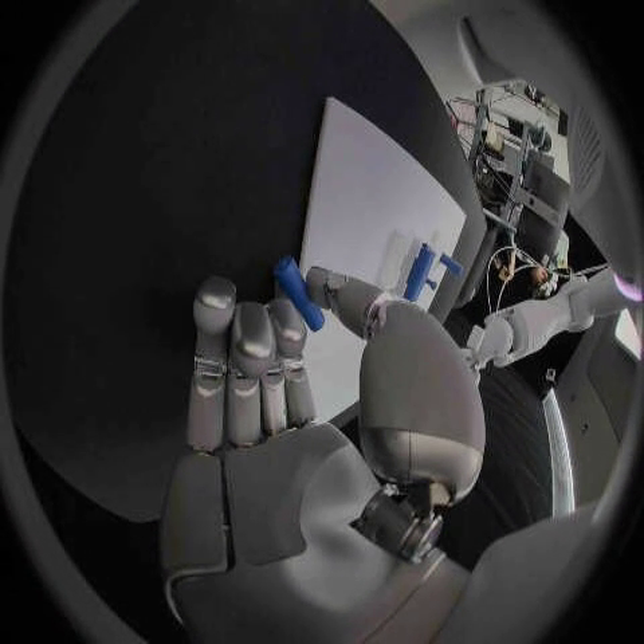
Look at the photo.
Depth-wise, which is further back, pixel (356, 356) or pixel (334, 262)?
pixel (356, 356)
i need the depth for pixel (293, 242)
128 mm
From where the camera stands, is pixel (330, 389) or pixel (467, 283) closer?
pixel (330, 389)
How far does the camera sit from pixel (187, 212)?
79 mm
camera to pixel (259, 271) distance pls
125 mm
